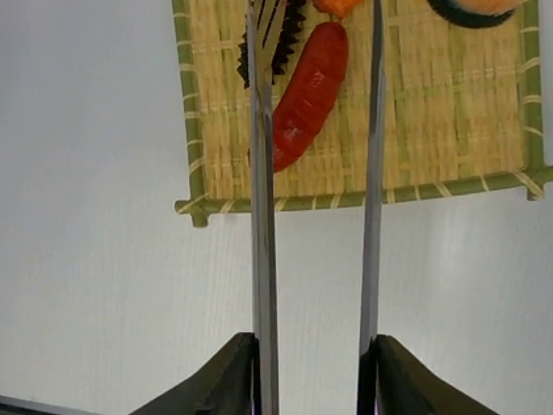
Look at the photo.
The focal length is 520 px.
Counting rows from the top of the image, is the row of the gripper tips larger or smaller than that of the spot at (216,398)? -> The row number is smaller for the gripper tips.
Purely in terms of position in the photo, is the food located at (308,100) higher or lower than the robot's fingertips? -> The food located at (308,100) is higher in the photo.
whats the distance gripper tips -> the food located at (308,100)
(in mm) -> It measures 186 mm.
